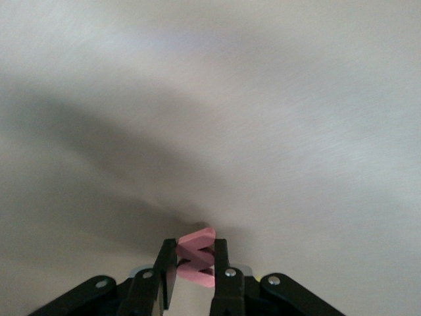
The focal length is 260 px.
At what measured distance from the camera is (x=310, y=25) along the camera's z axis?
14.8 cm

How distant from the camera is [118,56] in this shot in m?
0.153

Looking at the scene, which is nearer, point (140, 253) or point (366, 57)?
point (366, 57)

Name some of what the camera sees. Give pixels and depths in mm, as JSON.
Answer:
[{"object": "red letter", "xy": [197, 257], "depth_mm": 154}]

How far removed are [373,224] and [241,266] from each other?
0.295 ft

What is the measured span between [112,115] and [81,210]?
0.221 ft

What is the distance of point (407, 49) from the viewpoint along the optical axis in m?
0.148

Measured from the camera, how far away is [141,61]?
15.4cm

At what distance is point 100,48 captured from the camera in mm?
153

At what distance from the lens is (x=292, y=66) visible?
0.497ft

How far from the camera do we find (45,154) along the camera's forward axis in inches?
6.42

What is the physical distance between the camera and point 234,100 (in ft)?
0.509

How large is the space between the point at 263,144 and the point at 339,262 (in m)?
0.095

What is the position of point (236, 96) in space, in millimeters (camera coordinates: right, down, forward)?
(15, -38, 155)

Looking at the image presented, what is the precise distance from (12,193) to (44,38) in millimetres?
102

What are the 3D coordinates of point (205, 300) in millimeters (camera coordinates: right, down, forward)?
(-4, 97, 174)
